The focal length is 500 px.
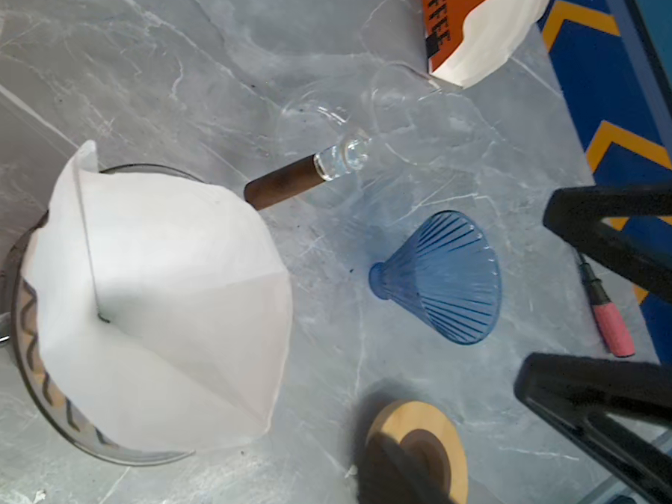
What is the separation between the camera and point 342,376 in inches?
18.30

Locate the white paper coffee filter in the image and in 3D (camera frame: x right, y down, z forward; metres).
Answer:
(164, 312), at (-0.080, 0.027, 0.231)

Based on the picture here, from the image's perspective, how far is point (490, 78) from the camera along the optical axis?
0.66 m

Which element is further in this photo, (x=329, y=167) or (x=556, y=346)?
(x=556, y=346)

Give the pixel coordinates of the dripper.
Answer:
[42, 398]

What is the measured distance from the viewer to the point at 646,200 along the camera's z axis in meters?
0.20

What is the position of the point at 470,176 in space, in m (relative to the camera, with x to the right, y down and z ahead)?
(0.133, -0.079, 0.608)

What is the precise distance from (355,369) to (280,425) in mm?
86

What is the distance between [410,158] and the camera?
55.4 cm

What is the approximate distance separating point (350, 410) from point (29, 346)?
0.35m

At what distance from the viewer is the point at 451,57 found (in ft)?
1.86

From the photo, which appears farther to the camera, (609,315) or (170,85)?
(609,315)

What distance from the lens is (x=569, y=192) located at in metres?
0.20

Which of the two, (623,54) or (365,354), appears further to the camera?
(623,54)

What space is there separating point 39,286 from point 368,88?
1.447 feet

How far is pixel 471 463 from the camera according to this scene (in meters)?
0.55

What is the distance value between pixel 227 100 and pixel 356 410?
269 mm

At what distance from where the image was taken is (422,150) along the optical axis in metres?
0.57

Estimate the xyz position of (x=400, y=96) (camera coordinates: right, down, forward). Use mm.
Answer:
(62, -153, 558)
